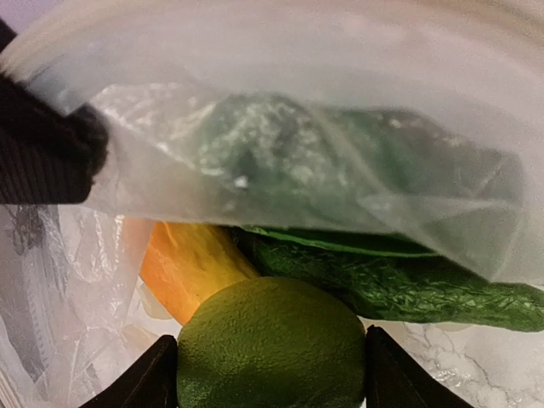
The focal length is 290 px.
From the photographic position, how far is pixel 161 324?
0.232m

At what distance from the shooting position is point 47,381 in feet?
0.955

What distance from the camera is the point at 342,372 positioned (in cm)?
7.1

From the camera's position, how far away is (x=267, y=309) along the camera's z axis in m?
0.080

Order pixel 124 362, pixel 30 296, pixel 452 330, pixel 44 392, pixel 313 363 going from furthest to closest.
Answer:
1. pixel 30 296
2. pixel 44 392
3. pixel 124 362
4. pixel 452 330
5. pixel 313 363

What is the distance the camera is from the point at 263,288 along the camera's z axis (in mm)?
86

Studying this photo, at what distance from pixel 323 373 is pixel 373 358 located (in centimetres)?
1.8

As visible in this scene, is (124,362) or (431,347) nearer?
(431,347)

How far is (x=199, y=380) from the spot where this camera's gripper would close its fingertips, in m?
0.030

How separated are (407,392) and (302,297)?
0.042 meters

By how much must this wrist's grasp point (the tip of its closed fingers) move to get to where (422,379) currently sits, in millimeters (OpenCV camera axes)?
(40, -5, -34)

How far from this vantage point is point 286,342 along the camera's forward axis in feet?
0.244

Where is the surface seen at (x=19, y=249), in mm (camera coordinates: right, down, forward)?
(-436, 84, 389)

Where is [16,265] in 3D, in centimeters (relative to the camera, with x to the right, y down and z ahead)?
(-44.4, 11.4, 38.5)

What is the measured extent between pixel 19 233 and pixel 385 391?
1.895ft

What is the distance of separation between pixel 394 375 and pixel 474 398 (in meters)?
0.158

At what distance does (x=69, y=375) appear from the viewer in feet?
0.892

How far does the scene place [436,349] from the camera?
15.7cm

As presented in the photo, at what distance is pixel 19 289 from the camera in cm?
36.5

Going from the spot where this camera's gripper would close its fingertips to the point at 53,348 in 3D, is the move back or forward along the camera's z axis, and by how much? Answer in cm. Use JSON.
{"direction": "forward", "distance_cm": 20.2}

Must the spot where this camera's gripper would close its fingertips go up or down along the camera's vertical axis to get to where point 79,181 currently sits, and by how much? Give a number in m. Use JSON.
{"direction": "up", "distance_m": 0.055}

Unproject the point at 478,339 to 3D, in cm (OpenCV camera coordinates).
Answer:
(14.3, 9.3, 14.6)

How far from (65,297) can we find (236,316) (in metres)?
0.340

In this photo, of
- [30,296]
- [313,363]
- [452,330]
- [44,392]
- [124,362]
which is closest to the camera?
[313,363]

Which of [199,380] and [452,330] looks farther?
[452,330]

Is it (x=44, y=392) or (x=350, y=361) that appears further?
(x=44, y=392)

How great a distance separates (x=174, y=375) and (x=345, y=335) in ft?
0.174
